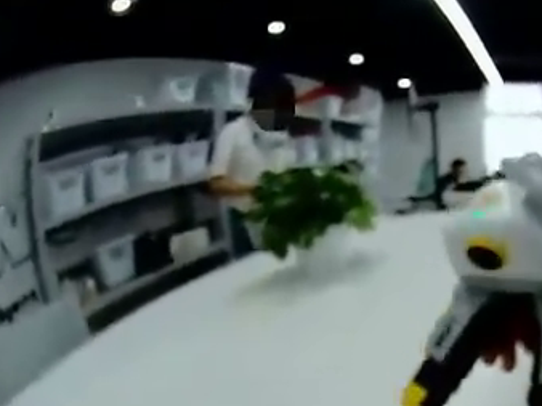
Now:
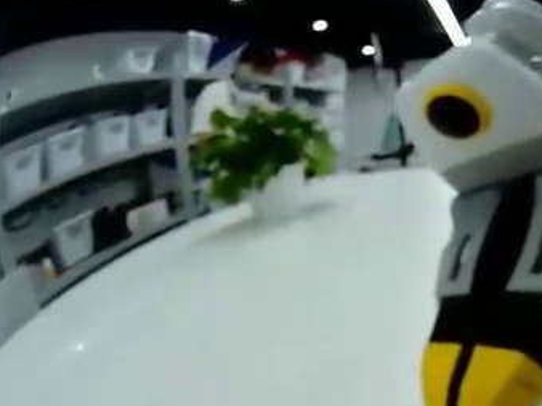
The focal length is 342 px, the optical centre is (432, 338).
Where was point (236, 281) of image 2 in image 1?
[295, 346]
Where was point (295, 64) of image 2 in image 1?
[333, 98]
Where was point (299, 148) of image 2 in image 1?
[343, 212]
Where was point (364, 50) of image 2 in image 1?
[400, 83]
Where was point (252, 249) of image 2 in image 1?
[304, 309]
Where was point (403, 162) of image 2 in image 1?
[438, 204]
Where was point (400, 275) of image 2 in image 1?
hidden
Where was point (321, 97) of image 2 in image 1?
[358, 131]
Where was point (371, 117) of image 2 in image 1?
[406, 151]
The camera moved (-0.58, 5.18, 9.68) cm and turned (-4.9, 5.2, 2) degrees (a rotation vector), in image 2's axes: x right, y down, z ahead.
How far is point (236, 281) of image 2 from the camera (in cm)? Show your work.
In image 1: (295, 346)
Lens distortion: too large to triangulate
Depth by eye: about 38.9 cm
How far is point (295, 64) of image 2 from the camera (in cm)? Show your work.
In image 1: (333, 98)
Lens distortion: too large to triangulate
Depth by eye: about 243.2 cm
